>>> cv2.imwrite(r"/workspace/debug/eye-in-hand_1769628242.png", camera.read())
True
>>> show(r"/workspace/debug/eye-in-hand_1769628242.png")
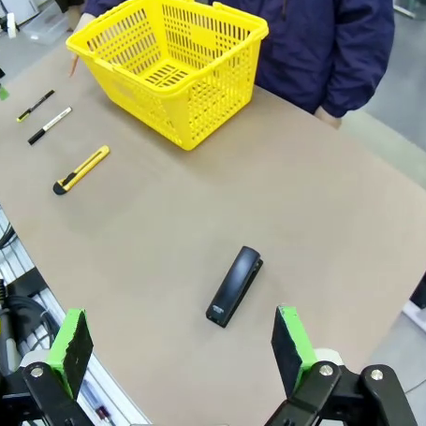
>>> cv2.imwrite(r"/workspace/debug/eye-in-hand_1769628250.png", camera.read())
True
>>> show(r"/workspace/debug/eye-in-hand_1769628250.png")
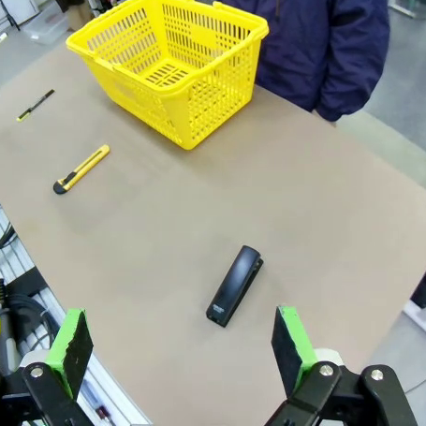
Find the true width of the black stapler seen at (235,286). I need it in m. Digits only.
0.036

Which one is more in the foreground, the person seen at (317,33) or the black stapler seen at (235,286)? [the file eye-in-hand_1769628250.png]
black stapler

